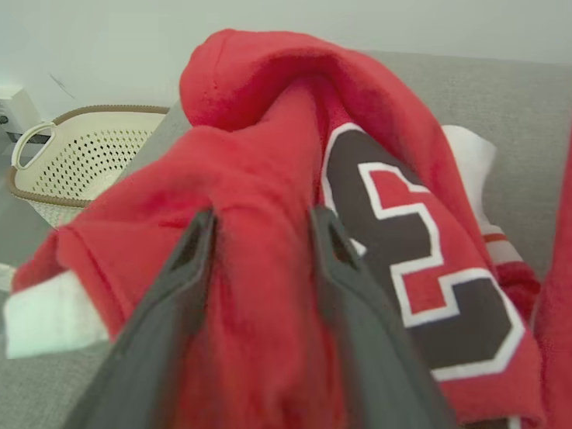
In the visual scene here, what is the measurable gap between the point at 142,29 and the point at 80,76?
0.142 meters

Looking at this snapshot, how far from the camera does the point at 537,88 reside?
271 mm

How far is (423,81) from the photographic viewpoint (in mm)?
293

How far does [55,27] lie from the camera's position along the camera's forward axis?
486mm

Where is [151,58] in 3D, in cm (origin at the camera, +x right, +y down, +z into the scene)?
(-18.7, -21.5, 49.6)

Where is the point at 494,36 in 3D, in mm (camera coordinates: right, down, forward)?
(228, -195, 414)

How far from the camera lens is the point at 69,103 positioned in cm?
57.1

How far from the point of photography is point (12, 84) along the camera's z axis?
56.6cm

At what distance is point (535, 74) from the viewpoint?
28.9cm

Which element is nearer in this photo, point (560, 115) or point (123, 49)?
point (560, 115)

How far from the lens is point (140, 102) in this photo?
548 millimetres

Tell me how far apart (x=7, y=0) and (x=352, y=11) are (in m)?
0.475

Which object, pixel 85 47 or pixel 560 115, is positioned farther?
pixel 85 47

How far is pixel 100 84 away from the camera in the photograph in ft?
1.762

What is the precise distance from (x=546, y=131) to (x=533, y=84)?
0.060 m

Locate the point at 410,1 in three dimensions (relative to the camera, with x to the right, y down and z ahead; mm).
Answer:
(135, -232, 403)

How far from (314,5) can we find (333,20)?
0.028 m

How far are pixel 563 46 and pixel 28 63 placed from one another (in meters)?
0.712

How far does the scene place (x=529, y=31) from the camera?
40.5 centimetres

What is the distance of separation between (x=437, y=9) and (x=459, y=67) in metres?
0.141
